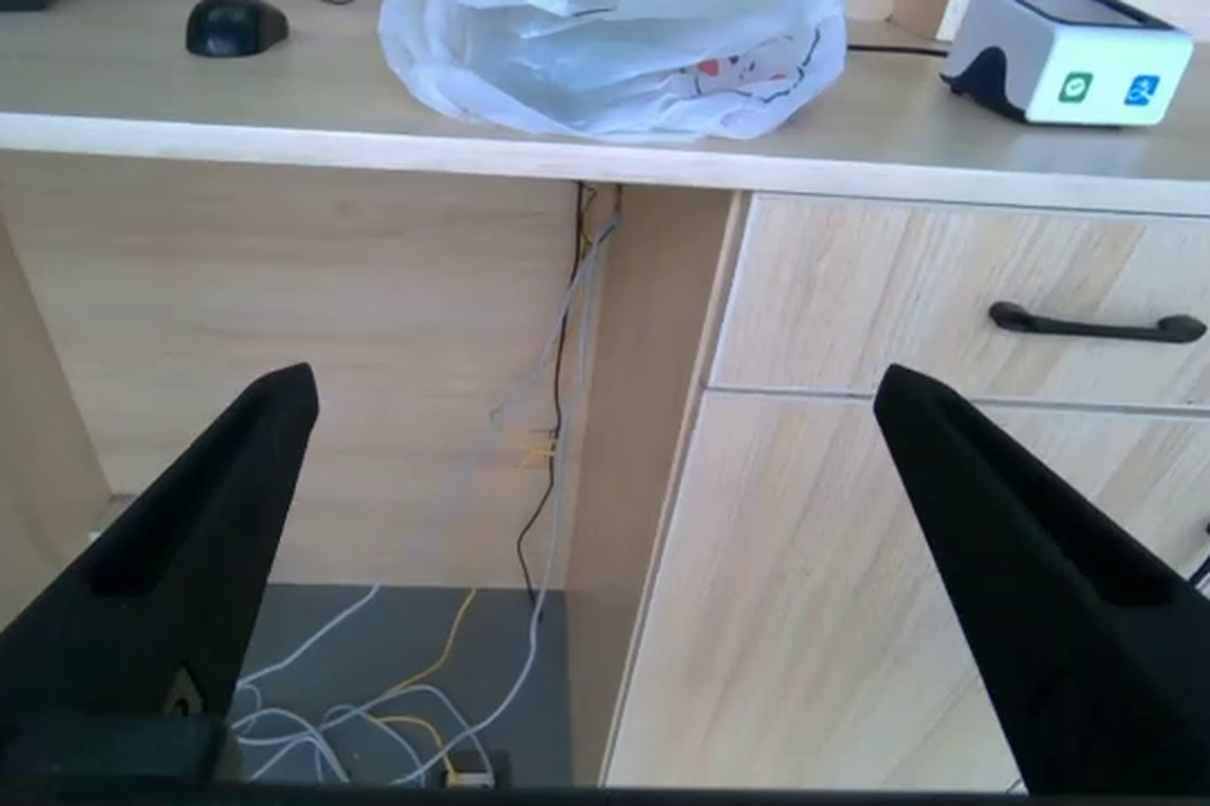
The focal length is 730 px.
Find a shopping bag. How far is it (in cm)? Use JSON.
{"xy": [603, 66], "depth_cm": 32.6}
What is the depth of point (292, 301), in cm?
89.3
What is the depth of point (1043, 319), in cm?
40.7
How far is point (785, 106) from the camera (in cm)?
37.2
